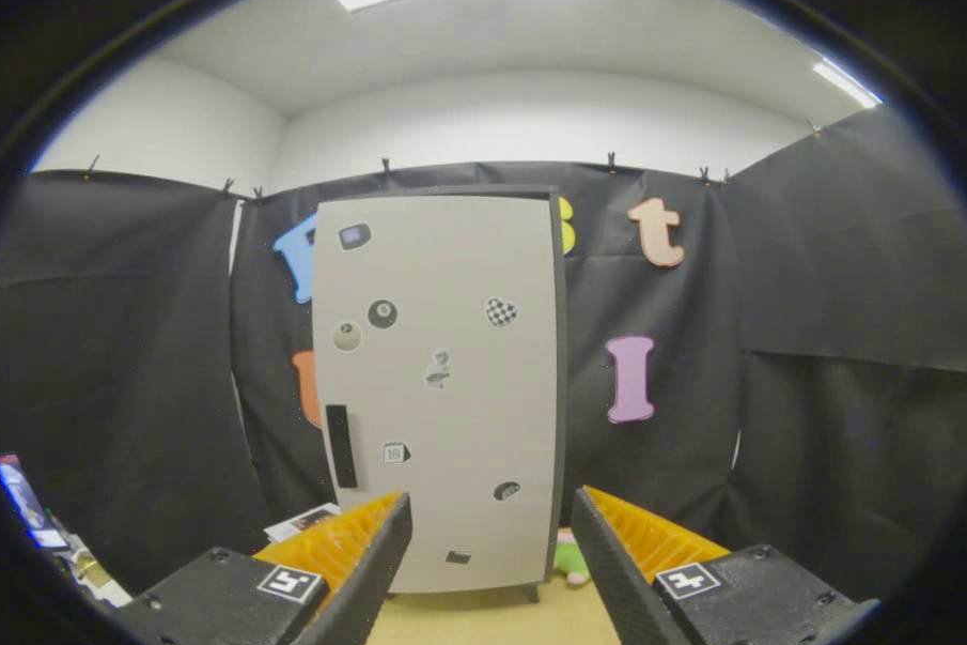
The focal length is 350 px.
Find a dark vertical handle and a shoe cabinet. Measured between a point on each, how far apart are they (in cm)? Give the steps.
Dark vertical handle: pixel (339, 445), depth ≈ 42.6 cm
Shoe cabinet: pixel (440, 388), depth ≈ 44.1 cm
Offset in the image plane ≈ 16.7 cm
Depth offset = 44.1 - 42.6 = 1.5 cm
Total distance = √(offset in the image plane² + depth offset²) = √(16.7² + 1.5²) = 16.8 cm
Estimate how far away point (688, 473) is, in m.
0.965
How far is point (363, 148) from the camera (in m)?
1.067
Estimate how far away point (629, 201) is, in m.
0.974
